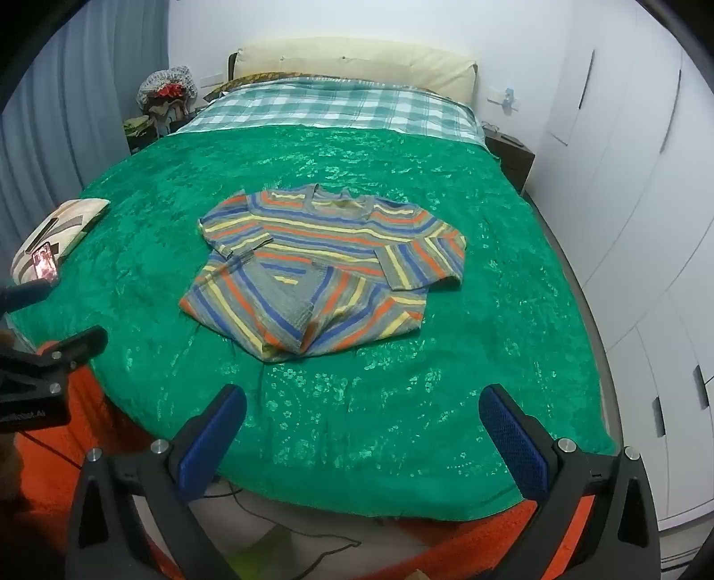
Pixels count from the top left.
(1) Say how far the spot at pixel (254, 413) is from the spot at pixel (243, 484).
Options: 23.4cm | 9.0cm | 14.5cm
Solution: 9.0cm
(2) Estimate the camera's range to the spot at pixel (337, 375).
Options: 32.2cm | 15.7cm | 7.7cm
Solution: 32.2cm
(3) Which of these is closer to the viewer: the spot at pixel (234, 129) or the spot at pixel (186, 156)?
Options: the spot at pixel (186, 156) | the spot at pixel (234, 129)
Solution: the spot at pixel (186, 156)
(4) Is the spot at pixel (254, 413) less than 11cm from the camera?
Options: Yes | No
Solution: No
